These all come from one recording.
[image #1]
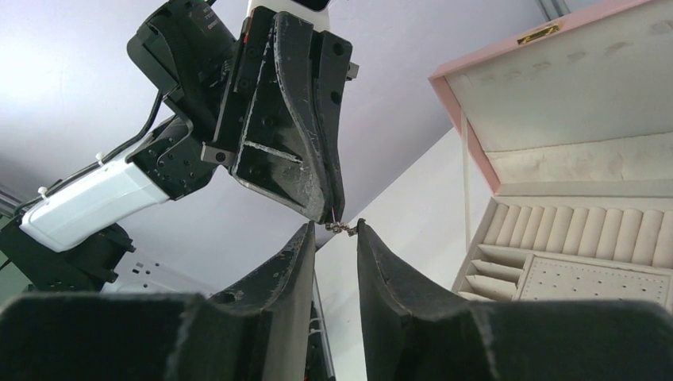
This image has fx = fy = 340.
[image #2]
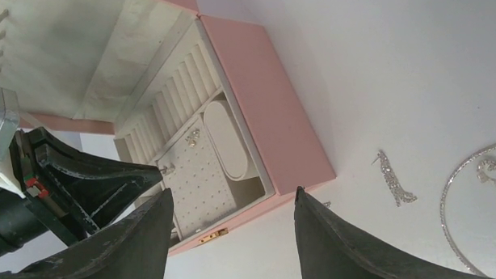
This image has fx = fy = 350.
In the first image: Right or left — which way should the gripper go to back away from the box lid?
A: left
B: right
A
